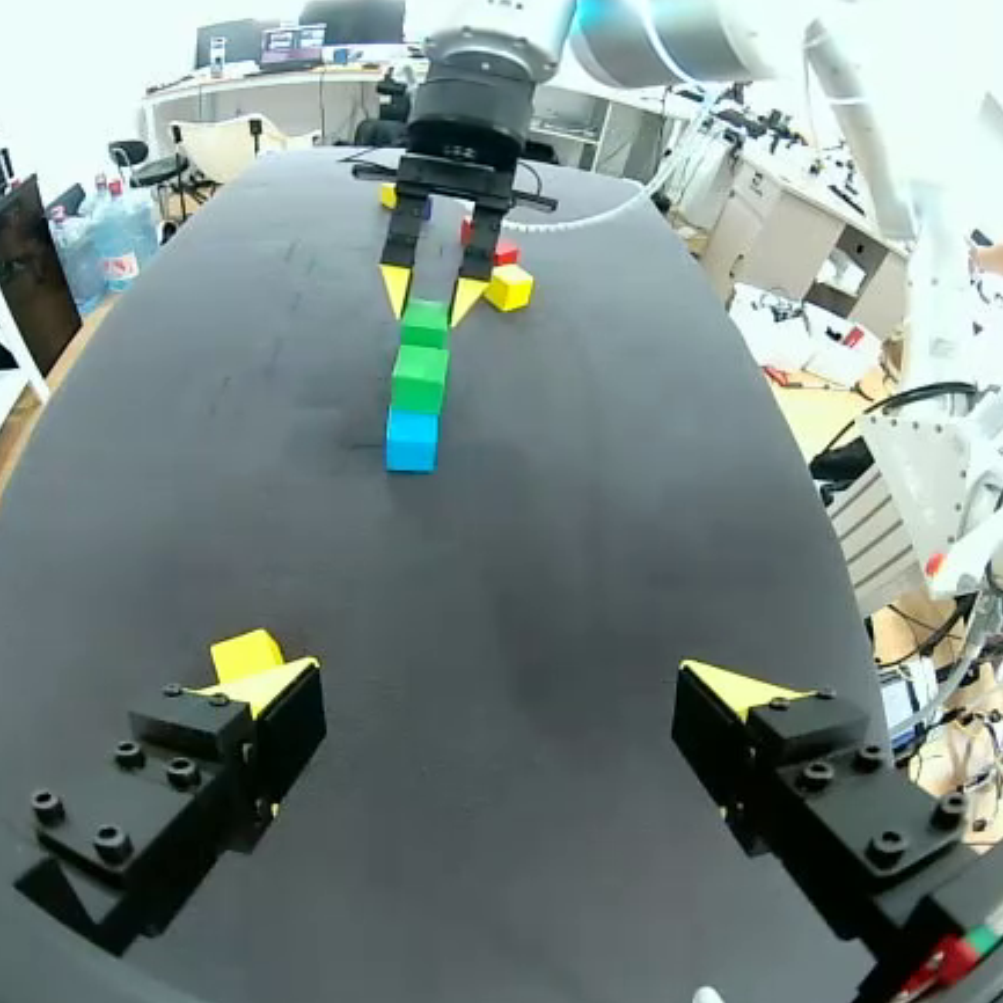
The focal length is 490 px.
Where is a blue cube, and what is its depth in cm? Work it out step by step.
Pixel: (411, 432)
Endpoints: (411, 413), (411, 471)
Span in the image = 471 - 413 = 58 px
Real span ≈ 3.6 cm
Depth = focal length · real span / span in the image = 490 · 3.6 / 58 = 30.4 cm
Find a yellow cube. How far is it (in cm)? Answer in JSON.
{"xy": [246, 654], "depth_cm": 20.0}
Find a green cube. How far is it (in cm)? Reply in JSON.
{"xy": [420, 369], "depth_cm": 28.1}
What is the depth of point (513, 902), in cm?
17.6
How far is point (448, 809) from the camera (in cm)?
20.1
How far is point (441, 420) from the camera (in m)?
0.34
